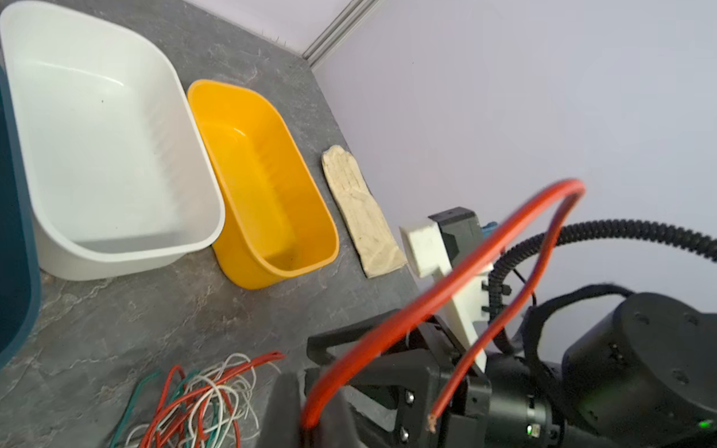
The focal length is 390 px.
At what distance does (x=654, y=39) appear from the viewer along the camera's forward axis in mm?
639

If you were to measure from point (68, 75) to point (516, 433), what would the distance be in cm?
47.5

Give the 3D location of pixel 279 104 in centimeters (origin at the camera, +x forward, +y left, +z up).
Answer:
(68.4, 14.8, 20.6)

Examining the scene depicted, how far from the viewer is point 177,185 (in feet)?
1.269

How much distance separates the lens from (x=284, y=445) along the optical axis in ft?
0.241

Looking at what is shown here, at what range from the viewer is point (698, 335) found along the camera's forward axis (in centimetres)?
23.0

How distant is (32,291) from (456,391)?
25.2cm

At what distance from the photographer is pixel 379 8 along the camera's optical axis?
2.792ft

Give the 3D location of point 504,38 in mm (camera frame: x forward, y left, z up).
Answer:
(735, -264, 323)

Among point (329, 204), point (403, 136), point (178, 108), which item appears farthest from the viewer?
point (403, 136)

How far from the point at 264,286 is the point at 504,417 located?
0.817 feet

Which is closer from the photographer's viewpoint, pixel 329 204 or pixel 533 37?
pixel 329 204

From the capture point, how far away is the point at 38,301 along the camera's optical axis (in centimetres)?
20.8

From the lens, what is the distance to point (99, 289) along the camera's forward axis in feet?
0.985

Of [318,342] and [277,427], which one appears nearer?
[277,427]

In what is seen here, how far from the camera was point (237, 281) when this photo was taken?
40.5cm

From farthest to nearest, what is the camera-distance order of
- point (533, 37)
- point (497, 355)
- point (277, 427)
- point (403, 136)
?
1. point (403, 136)
2. point (533, 37)
3. point (497, 355)
4. point (277, 427)

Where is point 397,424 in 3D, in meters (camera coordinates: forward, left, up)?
(0.255, -0.020, -0.111)

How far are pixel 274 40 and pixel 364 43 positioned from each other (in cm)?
20.9

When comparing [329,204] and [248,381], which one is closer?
[248,381]

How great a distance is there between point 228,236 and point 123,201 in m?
0.107

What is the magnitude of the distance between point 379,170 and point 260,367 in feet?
1.816

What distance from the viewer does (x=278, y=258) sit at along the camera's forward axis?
48.9cm
